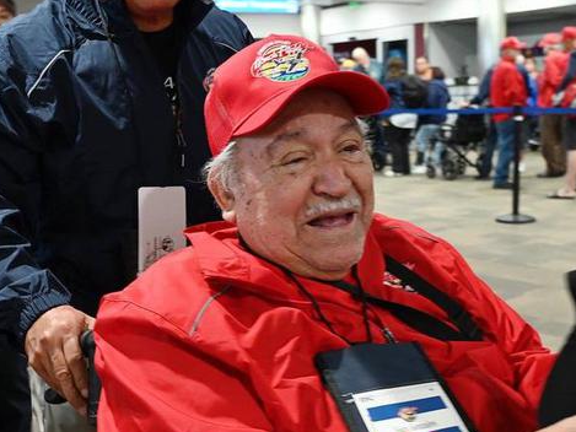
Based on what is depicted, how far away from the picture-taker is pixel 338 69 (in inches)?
52.8

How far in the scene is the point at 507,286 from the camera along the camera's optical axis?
5.29 metres

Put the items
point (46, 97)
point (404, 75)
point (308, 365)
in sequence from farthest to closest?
point (404, 75), point (46, 97), point (308, 365)

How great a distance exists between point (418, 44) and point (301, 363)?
2343 cm

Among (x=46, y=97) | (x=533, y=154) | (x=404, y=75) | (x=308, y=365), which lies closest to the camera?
(x=308, y=365)

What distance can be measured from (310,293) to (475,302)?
1.30 feet

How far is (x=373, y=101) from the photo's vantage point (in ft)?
4.56

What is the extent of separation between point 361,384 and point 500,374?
0.35m

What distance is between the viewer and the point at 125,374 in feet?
3.74

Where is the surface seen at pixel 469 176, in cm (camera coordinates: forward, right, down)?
(1155, 255, -56)

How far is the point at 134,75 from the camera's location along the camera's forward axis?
1.68 meters

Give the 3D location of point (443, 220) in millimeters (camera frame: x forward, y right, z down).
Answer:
(7980, 1520, 46)

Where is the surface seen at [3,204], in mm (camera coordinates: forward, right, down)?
(1577, -569, -24)

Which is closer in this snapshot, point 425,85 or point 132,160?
point 132,160

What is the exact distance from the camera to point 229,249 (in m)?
1.29

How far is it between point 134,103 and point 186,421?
81 cm

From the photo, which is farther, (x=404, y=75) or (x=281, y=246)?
(x=404, y=75)

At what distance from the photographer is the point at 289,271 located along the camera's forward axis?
4.35ft

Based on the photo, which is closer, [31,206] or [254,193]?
[254,193]

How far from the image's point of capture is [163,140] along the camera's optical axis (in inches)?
67.2

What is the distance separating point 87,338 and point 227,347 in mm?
304

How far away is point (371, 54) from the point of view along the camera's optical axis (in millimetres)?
24416

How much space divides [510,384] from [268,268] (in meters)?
0.52
